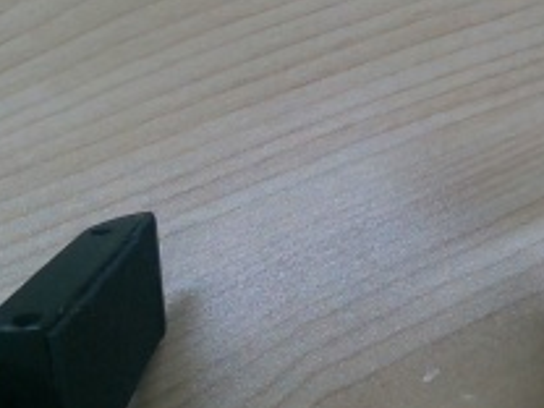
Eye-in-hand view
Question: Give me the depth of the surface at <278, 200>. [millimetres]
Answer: 127 millimetres.

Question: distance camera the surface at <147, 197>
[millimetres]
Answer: 130 millimetres.

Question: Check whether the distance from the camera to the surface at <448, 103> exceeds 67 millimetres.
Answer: Yes.

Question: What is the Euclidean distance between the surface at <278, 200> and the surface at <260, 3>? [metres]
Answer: 0.063 metres.

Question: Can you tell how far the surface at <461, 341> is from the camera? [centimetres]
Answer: 10.9 centimetres.

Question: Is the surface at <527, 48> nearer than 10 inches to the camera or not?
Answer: Yes.

